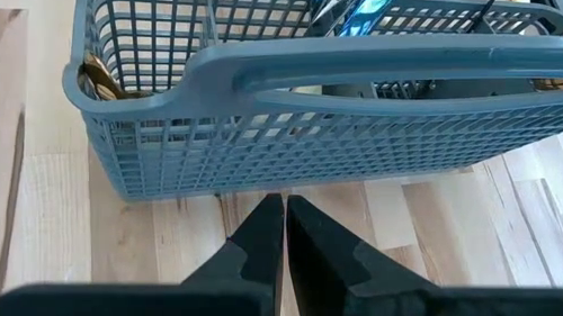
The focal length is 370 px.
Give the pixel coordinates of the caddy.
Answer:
(345, 116)

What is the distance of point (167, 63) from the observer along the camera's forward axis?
24.3 centimetres

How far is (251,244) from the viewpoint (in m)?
0.073

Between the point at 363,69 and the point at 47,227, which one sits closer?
the point at 363,69

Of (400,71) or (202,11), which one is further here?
(202,11)

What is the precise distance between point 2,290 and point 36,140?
0.342 ft

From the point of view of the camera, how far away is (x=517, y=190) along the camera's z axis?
0.386 metres

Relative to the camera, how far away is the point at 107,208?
25.7cm

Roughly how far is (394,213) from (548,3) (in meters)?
0.372

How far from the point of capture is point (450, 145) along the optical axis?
26.4 cm

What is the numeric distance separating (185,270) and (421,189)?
223 mm

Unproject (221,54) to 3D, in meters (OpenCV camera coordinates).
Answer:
(-0.018, -0.031, 0.109)

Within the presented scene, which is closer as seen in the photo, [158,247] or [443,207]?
[158,247]

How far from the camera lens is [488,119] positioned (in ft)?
0.741

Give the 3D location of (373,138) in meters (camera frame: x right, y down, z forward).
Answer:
(0.054, -0.012, 0.223)

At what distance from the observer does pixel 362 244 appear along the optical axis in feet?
0.247

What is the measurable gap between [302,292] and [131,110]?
0.295 feet

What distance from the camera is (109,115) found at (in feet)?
0.431
